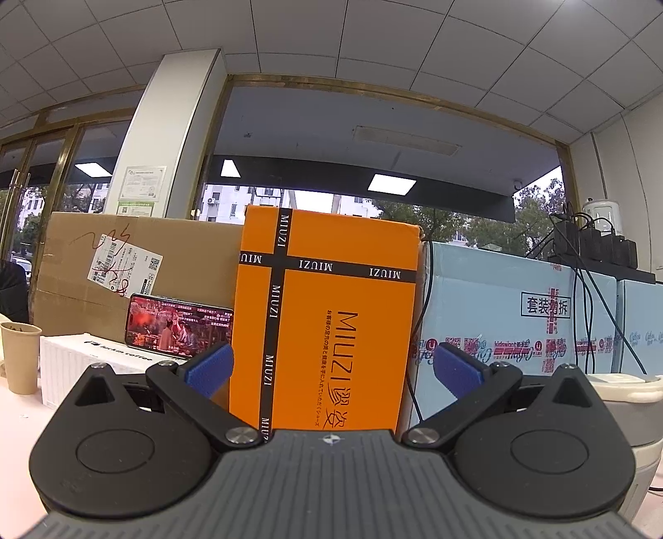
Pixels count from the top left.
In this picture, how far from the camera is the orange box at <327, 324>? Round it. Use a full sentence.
From the lens, the orange box at <327, 324> is about 0.3 meters away.
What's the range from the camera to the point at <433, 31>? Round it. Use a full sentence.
Relative to the camera, the point at <433, 31> sits at a depth of 1.5 meters.
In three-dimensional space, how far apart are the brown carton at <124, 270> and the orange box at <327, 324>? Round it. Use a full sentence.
distance from the brown carton at <124, 270> to the orange box at <327, 324> is roughly 0.3 meters
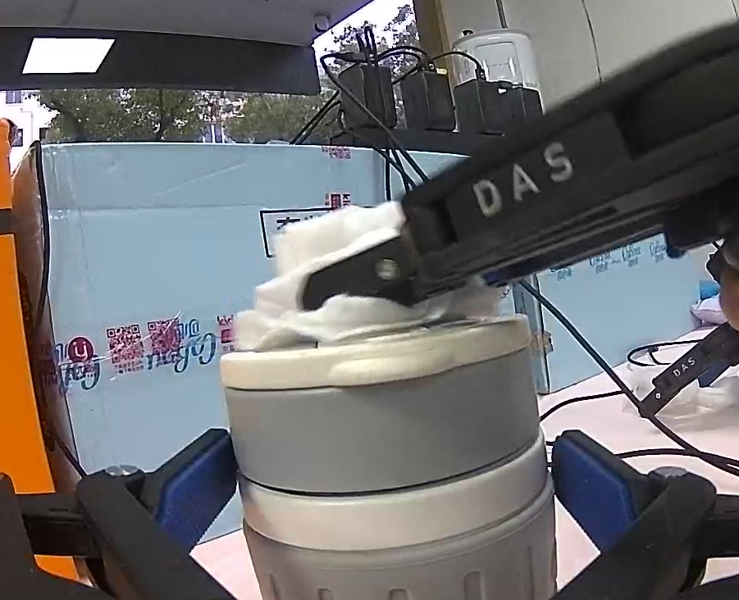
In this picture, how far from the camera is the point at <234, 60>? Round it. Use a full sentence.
From the lens, the point at <234, 60> is about 4.0 meters away.
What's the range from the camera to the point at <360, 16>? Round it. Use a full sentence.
Relative to the camera, the point at <360, 16> sits at a depth of 3.8 meters.
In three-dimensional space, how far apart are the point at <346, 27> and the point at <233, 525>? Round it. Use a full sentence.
distance from the point at <346, 27> to the point at <233, 525> is roughly 4.1 meters
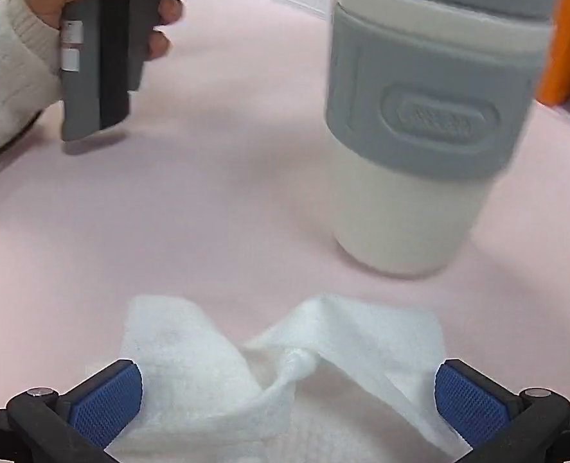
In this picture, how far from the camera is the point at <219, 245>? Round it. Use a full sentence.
From the lens, the point at <219, 245> is about 0.2 meters away.
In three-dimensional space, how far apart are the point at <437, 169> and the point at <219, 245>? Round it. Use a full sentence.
distance from the point at <437, 169> to the point at <219, 245> is roughly 0.1 meters
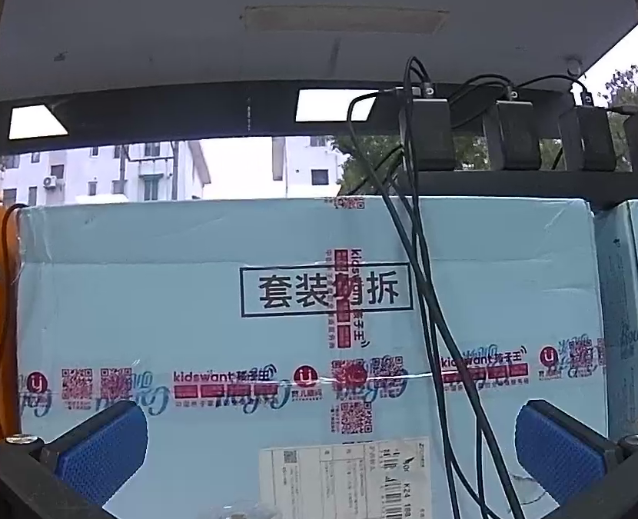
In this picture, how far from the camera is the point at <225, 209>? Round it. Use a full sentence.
From the lens, the point at <225, 209> is about 0.4 meters away.
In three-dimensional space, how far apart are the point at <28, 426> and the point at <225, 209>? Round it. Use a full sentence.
distance from the point at <28, 426> to the point at <225, 209> is roughly 0.2 meters
